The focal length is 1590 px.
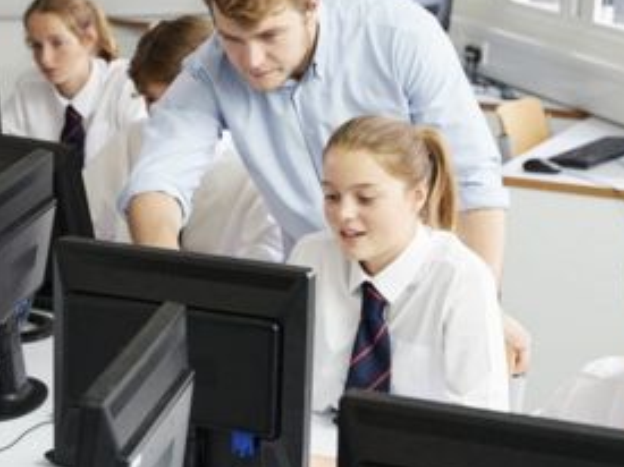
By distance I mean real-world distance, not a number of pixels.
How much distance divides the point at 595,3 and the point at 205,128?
301 centimetres

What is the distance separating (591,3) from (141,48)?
8.27 feet

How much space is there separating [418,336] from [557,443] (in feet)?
3.47

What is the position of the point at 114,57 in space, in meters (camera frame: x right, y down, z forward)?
(-0.58, -0.52, 4.68)

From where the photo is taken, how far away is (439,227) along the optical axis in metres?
2.95

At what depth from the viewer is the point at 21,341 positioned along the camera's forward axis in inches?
124

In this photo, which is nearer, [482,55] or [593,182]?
[593,182]

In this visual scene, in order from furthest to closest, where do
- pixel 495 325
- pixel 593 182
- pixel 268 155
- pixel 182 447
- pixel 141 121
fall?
1. pixel 593 182
2. pixel 141 121
3. pixel 268 155
4. pixel 495 325
5. pixel 182 447

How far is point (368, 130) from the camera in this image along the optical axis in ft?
9.04

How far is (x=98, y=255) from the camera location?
2.33 meters

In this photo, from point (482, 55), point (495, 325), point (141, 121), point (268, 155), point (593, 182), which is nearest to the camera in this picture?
point (495, 325)

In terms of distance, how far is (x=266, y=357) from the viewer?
2.24 meters

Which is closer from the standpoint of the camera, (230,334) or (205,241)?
(230,334)

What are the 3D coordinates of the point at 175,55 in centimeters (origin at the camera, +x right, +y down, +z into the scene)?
(-32, -42, 378)

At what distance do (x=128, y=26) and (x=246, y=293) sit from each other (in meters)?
5.42

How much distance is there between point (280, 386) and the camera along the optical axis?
2258 mm

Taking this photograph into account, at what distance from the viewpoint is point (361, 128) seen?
276cm

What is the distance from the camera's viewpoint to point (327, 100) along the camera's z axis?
3174 millimetres

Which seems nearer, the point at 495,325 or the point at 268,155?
the point at 495,325

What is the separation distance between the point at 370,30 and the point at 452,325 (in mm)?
705

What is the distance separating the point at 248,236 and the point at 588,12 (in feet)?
8.97

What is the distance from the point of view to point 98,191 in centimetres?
396

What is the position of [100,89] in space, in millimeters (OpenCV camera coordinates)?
(-598, -409, 4508)
